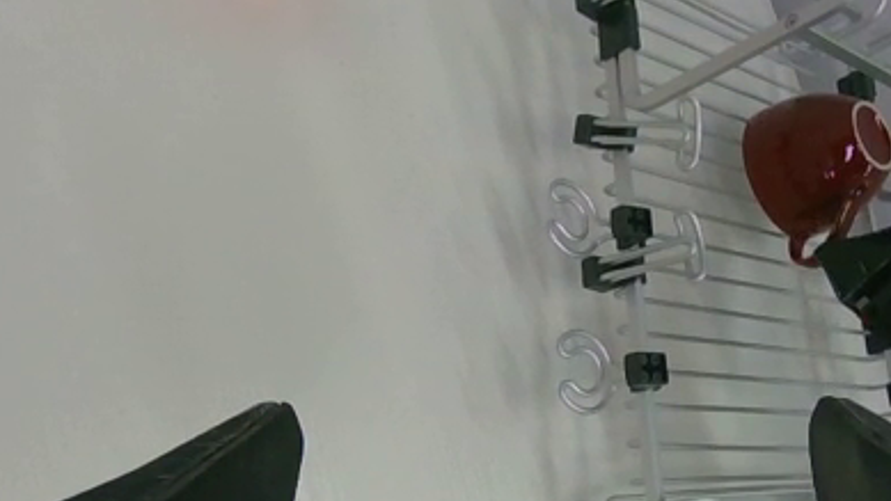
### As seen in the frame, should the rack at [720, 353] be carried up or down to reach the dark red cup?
up

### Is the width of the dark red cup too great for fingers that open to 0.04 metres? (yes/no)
yes

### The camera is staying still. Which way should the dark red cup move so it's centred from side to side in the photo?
left

